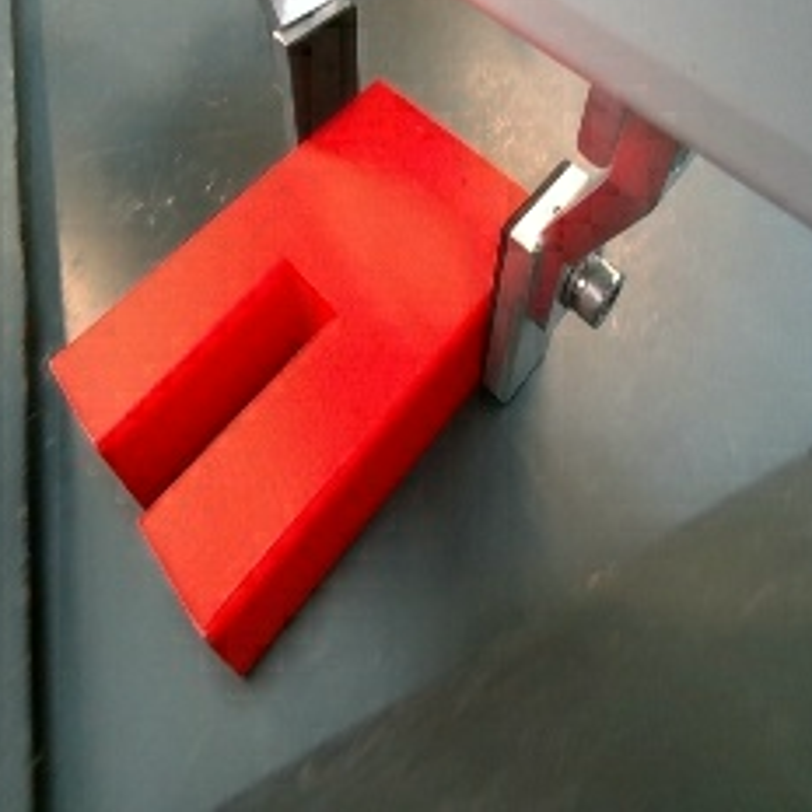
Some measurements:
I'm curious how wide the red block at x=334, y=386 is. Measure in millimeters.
approximately 72 mm
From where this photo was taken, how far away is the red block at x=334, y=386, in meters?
approximately 0.120 m
